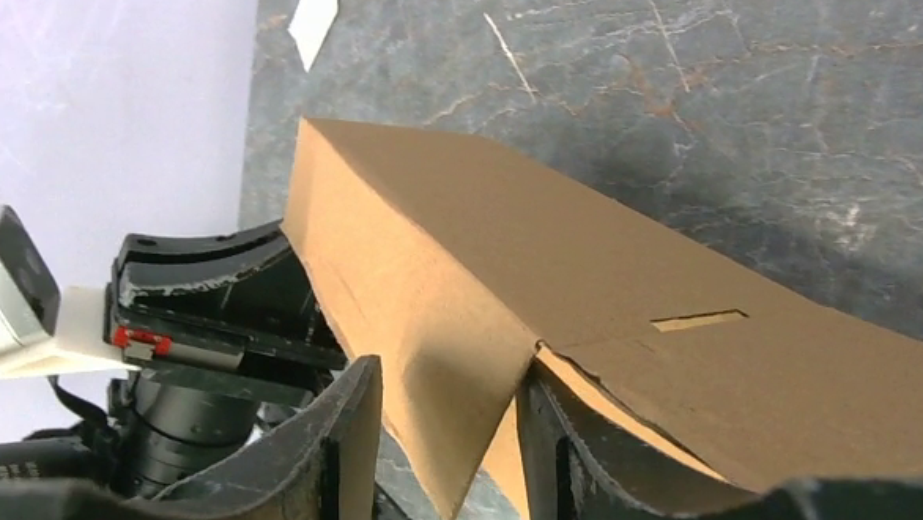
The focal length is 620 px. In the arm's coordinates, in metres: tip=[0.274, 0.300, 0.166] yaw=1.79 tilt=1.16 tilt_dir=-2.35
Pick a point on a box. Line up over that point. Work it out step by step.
Box: at (459, 391)
Spot straight below the gripper: (446, 371)
Offset right in the picture ≈ 0.006 m
Offset up in the picture ≈ -0.004 m
Picture right, in the arm's axes = (cos(yaw), sin(yaw)) = (cos(1.79), sin(1.79)) = (-0.217, 0.976)
Picture up, in the arm's axes = (-sin(yaw), cos(yaw)) = (-0.976, -0.217)
Move = offset right × picture right + offset up × picture up = 0.006 × (-0.217, 0.976) + (-0.004) × (-0.976, -0.217) = (0.003, 0.007) m
Target = tip + move = (0.274, 0.300) + (0.003, 0.007) = (0.277, 0.307) m
Distance to move = √(0.003² + 0.007²) = 0.008 m
Lined up to begin with (within 0.02 m)? 0.008 < 0.02, so yes
